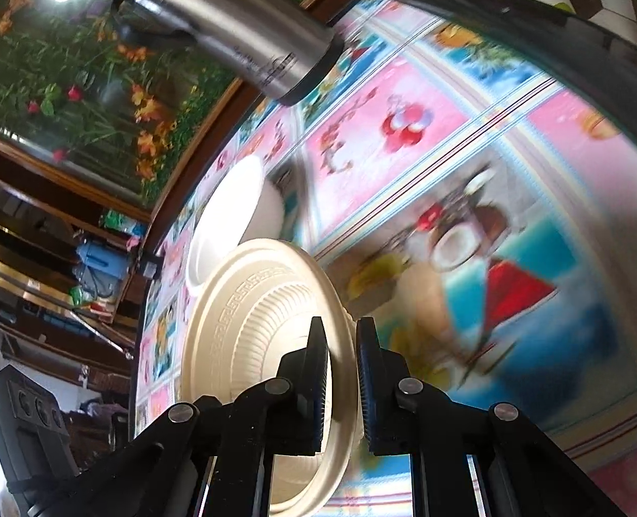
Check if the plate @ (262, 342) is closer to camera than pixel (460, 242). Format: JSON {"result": false}
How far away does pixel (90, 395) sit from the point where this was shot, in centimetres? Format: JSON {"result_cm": 335.3}
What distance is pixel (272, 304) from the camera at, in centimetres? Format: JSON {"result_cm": 19.5}
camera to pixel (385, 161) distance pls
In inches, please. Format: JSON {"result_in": 7.6}
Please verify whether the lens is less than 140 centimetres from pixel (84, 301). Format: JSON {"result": false}
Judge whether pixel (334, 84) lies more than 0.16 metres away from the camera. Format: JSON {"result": true}
